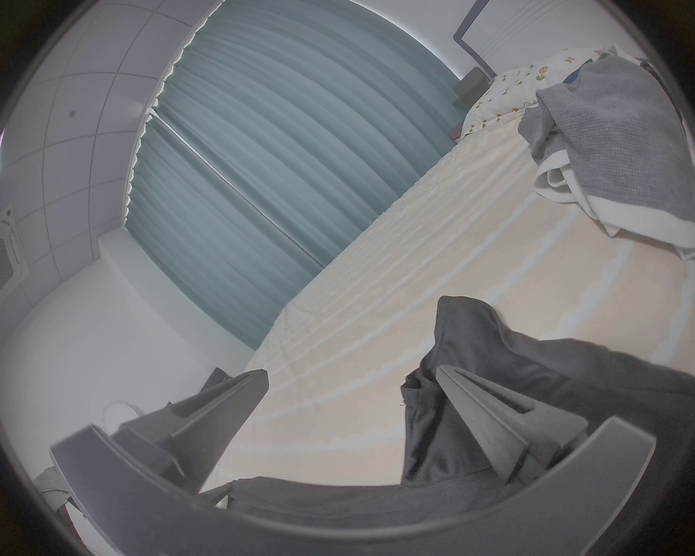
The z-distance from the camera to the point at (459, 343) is 0.149 meters.
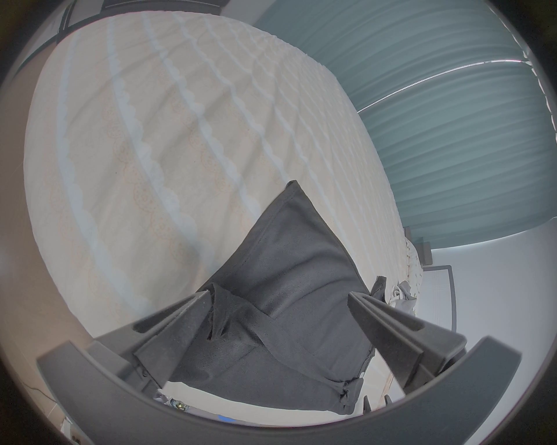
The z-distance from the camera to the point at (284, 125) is 0.246 meters.
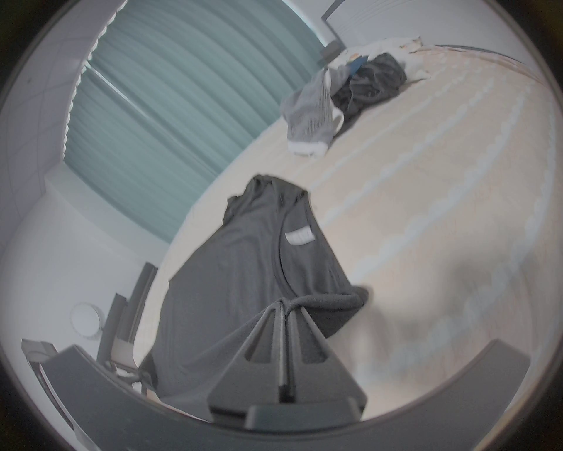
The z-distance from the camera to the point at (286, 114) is 0.312 meters.
